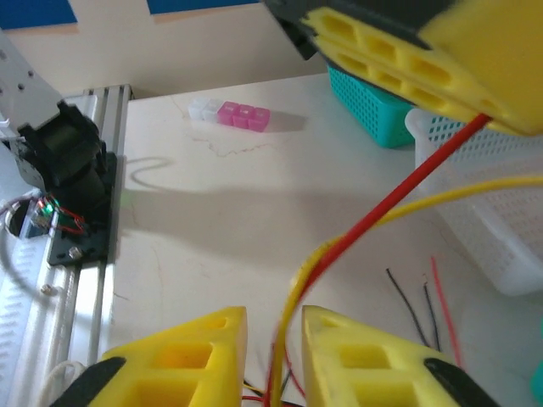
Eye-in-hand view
Which way is the white basket near (498,225), left or right of the gripper jaws?

right

Which way is the teal basket near (379,112), left or right of the gripper jaws?

right

Estimate the camera's range to the teal basket near (379,112). Answer in cm.

approximately 47.3 cm

What's the forward offset of the white basket near (498,225) from the fingertips along the tool axis in cm?

approximately 19.6 cm

